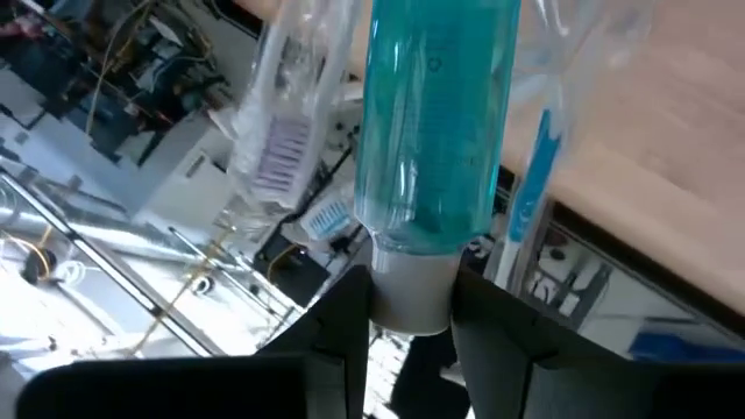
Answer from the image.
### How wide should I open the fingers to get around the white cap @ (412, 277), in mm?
19 millimetres.

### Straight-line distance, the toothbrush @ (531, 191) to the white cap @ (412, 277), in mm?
84 millimetres.

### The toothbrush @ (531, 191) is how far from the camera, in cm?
14.9 centimetres.

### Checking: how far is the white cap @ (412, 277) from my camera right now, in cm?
8.8 centimetres.

